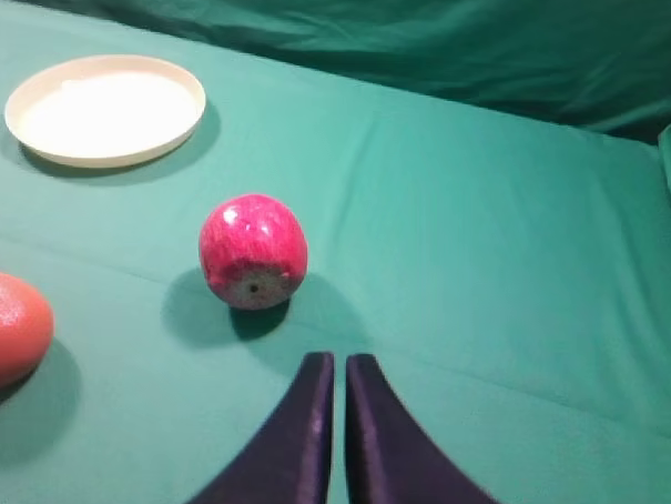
1. If you stretched a string from the apple @ (252, 252) straight to the surface at (578, 443), how long would it be?
around 248 millimetres
2. If you stretched a string from the surface at (213, 7) straight to the surface at (112, 210), how long would it be?
around 346 millimetres
3. If you stretched a string from the surface at (94, 414) straight to the surface at (146, 237), how long would it be?
around 155 millimetres
4. If you stretched a string from the surface at (236, 261) straight to the surface at (624, 93), how long would it be?
around 508 millimetres
5. Depth of the surface at (146, 237) minus depth of the surface at (236, 261)?
around 93 millimetres
6. what depth is the apple @ (252, 252) at
around 360 millimetres
7. What's the distance from my viewpoint to the surface at (624, 93)?
around 623 millimetres
8. Would you say the surface at (94, 414) or the surface at (112, 210) is farther from the camera?
the surface at (112, 210)
